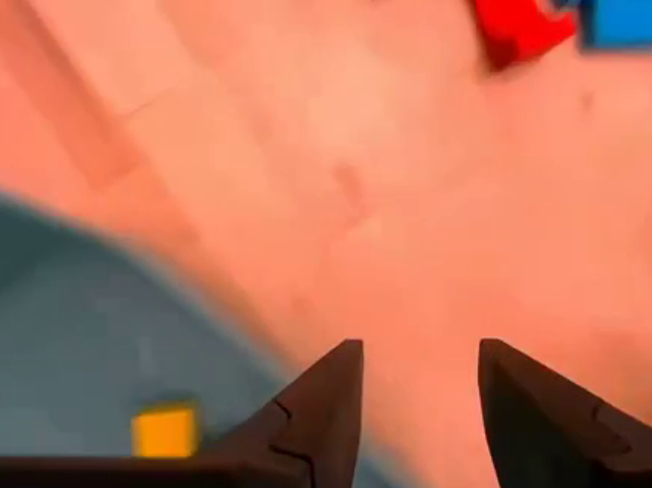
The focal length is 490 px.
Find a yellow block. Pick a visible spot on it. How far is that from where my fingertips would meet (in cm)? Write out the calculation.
Where the fingertips would meet: pixel (421, 355), depth ≈ 10.9 cm
Yellow block: pixel (166, 425), depth ≈ 22.3 cm
Forward = object depth - fingertip depth = 22.3 - 10.9 = 11.4 cm
Right of the fingertips ≈ -10.6 cm
Down from the fingertips ≈ 5.2 cm
Straight-line distance = √(forward² + right² + down²) = √(11.4² + (-10.6)² + 5.2²) = 16.4 cm
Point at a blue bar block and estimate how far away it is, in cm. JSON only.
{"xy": [630, 23], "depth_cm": 23.5}
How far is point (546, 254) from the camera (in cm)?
25.8
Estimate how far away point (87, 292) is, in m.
0.22
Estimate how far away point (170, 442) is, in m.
0.22
